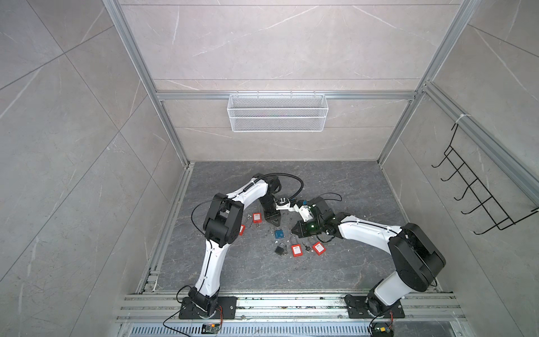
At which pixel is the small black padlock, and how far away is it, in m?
(280, 249), 0.892 m
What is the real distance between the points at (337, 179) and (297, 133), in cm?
34.0
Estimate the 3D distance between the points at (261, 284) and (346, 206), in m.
0.56
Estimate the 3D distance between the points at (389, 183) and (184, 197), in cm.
115.7
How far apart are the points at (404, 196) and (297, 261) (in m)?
0.69
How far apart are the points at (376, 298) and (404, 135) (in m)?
0.83
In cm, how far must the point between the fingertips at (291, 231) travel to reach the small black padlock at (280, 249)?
9.6
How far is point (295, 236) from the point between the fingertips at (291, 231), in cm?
6.2
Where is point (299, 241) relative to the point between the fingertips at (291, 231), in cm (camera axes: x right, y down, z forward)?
4.1, 5.5, 3.3
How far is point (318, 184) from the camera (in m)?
1.13
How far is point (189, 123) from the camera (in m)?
1.07
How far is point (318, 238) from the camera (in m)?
0.78
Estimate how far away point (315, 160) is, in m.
1.26
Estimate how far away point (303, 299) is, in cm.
77.8
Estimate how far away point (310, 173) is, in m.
1.18
